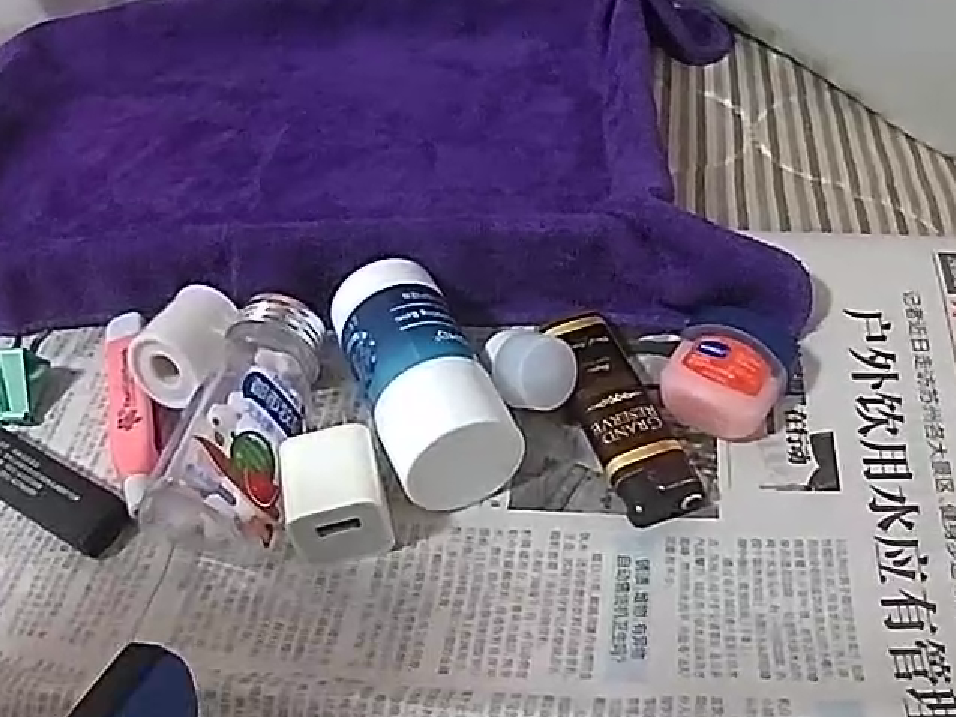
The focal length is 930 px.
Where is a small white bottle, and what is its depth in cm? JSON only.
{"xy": [449, 435], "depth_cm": 23.9}
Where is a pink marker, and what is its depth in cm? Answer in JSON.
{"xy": [132, 443], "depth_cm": 26.4}
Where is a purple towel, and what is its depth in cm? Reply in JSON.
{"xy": [249, 138], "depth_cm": 38.3}
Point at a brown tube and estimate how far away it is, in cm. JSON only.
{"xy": [641, 449], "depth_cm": 26.2}
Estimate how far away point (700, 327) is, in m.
0.281
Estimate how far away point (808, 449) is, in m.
0.272
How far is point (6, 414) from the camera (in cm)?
28.0
